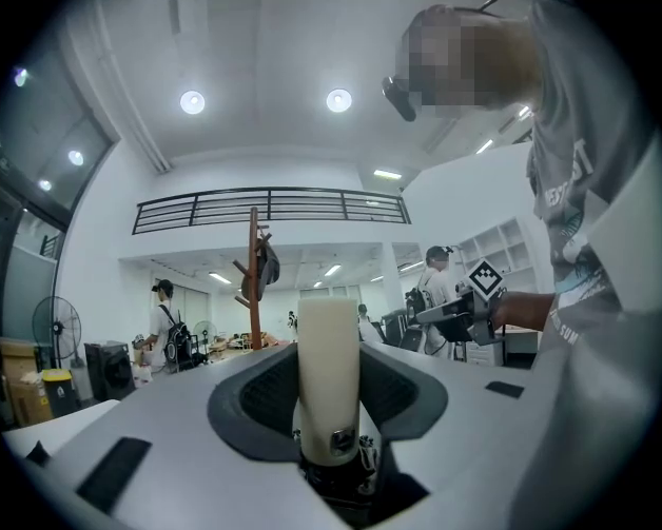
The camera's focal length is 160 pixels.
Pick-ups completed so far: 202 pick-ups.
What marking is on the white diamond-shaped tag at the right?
A blocky black pattern
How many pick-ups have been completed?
202 pick-ups
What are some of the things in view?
Pale cylinder, black gripper jaws, coat rack, people, fan, railing, shelves
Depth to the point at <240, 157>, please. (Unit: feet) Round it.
About 10 feet from the camera.
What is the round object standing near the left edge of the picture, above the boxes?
It is a black fan.
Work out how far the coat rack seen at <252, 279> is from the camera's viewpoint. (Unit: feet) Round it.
Its depth is about 2 feet.
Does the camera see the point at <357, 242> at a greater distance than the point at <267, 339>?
no
